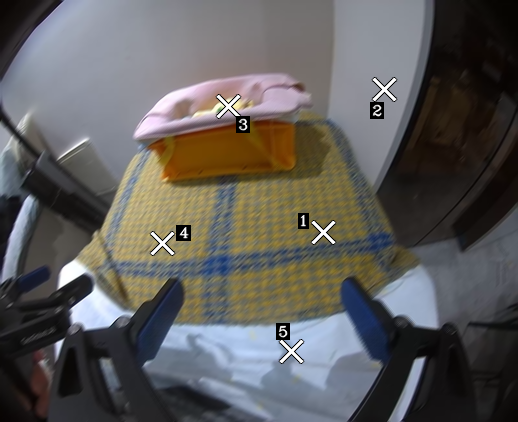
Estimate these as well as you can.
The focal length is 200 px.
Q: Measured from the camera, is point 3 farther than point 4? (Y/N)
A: Y
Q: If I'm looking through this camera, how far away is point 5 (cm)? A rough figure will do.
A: 21 cm
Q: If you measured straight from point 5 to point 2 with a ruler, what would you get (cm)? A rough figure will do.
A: 42 cm
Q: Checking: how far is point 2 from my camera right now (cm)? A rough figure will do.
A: 24 cm
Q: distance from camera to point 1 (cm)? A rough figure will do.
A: 31 cm
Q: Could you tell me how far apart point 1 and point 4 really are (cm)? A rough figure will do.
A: 27 cm
